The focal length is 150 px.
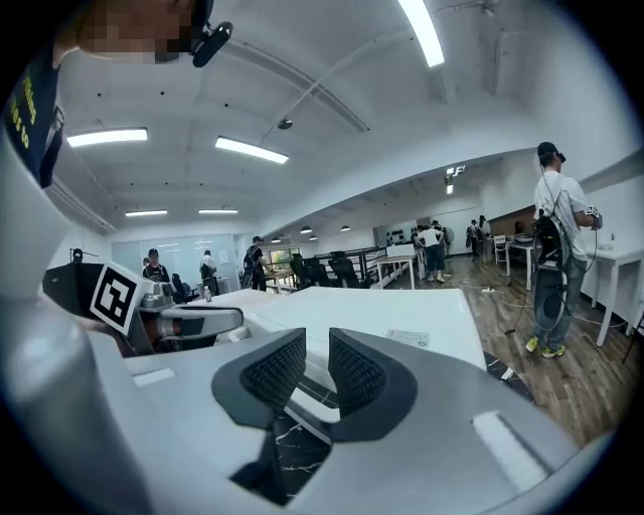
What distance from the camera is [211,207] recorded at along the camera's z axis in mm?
4677

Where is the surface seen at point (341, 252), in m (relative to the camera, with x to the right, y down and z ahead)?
(0.325, -0.026, 2.389)

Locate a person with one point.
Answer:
(574, 206)

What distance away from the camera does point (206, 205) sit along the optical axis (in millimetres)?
4554

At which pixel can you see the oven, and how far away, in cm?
[392, 317], 21.0 cm

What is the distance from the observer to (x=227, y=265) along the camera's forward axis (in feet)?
16.570

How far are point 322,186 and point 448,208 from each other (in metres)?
4.295

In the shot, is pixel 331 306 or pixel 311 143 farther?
pixel 311 143

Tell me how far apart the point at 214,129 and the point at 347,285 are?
377.3 cm

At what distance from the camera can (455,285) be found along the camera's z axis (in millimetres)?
2731

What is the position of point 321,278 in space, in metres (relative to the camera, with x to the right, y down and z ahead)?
(0.006, 0.428, 2.732)

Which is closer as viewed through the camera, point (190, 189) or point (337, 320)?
point (337, 320)

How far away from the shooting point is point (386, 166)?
241.4 cm

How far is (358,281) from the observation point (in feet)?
7.896

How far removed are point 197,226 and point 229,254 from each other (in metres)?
1.537

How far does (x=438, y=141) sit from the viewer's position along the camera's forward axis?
5.673 ft

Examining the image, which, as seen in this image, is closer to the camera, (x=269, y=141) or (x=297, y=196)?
(x=269, y=141)

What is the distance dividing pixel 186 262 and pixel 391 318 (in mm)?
5992

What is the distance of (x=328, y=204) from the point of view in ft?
11.351
